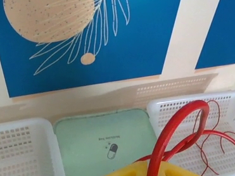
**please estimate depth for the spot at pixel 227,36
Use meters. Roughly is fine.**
Approximately 0.74 m.

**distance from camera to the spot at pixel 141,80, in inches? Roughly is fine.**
It's about 29 in away.

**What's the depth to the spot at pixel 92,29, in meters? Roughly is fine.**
Around 0.58 m.

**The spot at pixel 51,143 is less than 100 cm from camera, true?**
yes

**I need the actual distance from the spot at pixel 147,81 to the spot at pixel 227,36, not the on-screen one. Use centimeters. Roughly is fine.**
Close to 29 cm.

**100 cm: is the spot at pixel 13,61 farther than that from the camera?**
no

